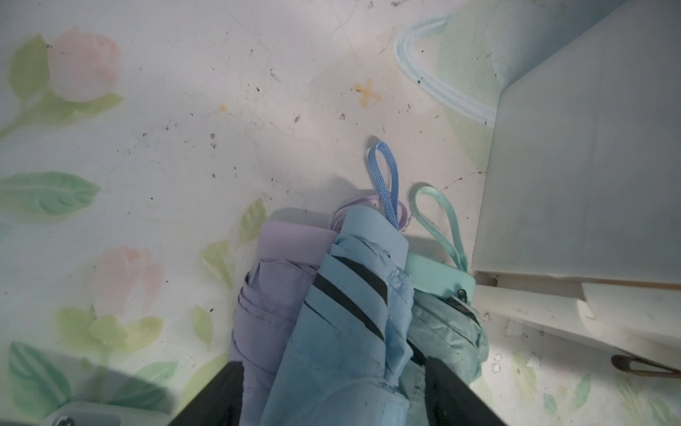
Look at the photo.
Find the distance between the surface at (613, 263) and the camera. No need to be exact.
approximately 126 mm
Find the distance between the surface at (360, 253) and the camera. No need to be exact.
approximately 122 mm
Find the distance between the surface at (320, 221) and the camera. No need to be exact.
approximately 177 mm
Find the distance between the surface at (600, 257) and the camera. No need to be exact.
approximately 131 mm
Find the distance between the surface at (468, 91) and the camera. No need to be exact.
approximately 220 mm
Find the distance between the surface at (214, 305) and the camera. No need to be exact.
approximately 155 mm
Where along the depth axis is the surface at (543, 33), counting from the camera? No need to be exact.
approximately 248 mm
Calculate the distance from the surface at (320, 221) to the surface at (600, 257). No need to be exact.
approximately 164 mm
